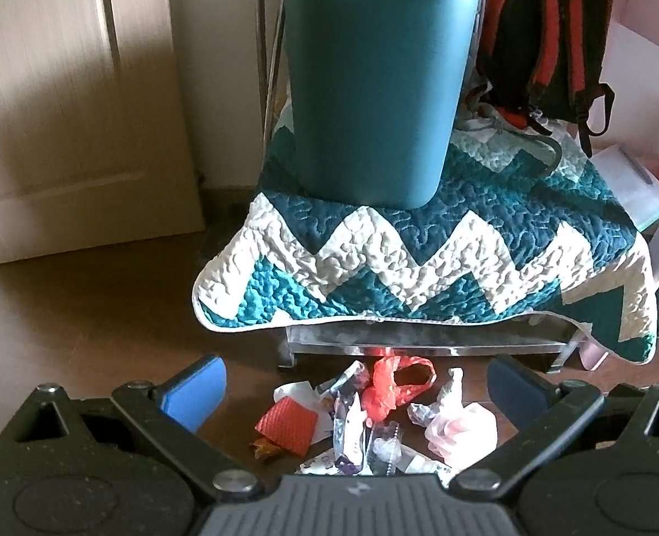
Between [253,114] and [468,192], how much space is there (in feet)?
1.935

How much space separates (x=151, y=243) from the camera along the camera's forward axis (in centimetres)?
107.4

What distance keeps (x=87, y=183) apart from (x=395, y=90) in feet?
2.800

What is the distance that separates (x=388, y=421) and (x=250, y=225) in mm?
440

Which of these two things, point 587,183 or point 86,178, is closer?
point 587,183

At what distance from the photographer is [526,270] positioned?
21.43 inches

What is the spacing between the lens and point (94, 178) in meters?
0.911

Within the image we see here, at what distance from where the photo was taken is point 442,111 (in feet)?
1.423

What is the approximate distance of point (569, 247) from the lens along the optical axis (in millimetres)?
513

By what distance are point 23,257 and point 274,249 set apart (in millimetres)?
988

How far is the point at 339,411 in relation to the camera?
65.0 cm

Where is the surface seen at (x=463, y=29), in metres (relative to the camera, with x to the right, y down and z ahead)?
(0.135, -0.247, 0.362)

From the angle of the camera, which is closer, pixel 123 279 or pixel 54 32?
pixel 54 32

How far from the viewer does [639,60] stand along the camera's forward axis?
0.707 metres

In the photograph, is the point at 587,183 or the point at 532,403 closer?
the point at 532,403

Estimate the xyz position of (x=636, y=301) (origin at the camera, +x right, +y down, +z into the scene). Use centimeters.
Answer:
(50.0, 5.8, 54.2)

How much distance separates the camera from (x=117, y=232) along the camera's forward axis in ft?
3.411
